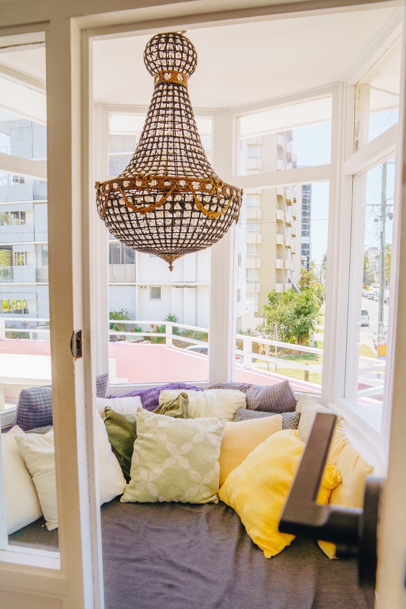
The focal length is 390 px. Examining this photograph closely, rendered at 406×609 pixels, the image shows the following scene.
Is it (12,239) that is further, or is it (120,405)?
(120,405)

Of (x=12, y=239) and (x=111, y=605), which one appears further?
(x=111, y=605)

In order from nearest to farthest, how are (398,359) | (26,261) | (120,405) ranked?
(398,359)
(26,261)
(120,405)

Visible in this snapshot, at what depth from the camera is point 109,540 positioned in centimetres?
154

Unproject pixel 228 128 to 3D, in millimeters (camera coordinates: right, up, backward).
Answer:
(168, 1169, -2557)

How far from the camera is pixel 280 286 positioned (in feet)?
8.27

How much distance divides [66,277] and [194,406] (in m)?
1.49

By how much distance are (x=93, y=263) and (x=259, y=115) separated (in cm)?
208

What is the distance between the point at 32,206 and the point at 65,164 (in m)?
0.22

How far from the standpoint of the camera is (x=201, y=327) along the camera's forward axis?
2.73m

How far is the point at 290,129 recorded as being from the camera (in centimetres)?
242

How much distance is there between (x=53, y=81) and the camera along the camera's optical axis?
0.83 meters

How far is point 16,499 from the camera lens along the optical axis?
3.67 feet

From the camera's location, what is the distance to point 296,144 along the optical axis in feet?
7.87

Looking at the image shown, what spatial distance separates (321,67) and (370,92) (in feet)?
0.95

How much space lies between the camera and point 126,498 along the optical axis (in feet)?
5.86

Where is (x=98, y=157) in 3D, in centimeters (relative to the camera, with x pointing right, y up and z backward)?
(-69, 97, -254)

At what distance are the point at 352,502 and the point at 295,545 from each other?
0.31m

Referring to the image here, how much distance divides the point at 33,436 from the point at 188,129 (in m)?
1.10

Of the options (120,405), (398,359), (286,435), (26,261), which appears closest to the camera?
(398,359)

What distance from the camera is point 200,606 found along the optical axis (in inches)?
49.1

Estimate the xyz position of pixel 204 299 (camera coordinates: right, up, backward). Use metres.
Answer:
(0.01, 0.04, -2.71)

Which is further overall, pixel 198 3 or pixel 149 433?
pixel 149 433
